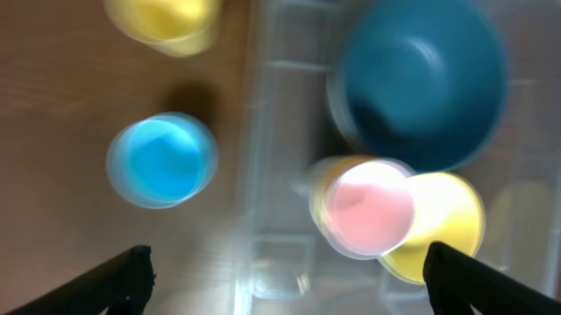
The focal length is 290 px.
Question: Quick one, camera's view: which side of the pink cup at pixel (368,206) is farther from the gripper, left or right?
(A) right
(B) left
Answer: (A) right

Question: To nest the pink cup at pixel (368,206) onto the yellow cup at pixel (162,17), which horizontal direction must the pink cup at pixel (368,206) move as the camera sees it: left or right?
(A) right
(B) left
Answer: (B) left

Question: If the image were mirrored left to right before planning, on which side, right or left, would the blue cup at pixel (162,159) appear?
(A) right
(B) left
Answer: (A) right

